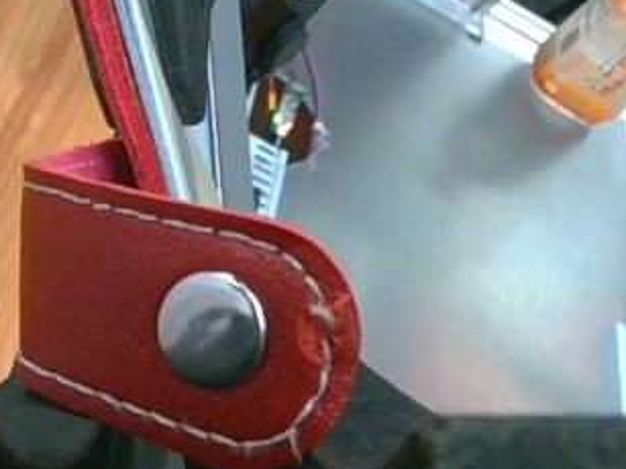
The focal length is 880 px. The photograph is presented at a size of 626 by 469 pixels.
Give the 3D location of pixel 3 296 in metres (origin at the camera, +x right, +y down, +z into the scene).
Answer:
(-0.190, 0.038, 0.525)

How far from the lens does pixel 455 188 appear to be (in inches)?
31.51

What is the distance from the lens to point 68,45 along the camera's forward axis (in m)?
0.642

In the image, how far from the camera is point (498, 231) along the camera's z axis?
0.802 m

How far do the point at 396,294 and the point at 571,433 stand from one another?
0.666 metres

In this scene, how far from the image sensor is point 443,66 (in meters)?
0.881

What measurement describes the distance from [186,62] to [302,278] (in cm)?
6.7

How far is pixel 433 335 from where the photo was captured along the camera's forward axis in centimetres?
70.0

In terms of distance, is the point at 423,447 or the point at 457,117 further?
the point at 457,117

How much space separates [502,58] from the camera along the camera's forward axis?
3.099ft

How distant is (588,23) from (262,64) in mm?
413

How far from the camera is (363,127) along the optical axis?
0.775m

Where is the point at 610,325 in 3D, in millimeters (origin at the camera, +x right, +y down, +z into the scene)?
(257, 77, 818)

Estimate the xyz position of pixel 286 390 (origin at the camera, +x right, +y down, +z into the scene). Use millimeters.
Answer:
(-2, 13, 74)

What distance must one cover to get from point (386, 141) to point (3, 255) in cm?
36.6

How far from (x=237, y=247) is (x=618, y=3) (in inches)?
33.68

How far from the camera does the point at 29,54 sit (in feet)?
2.031

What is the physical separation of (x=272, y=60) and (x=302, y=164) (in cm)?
12.6

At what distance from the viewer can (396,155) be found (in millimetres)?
779
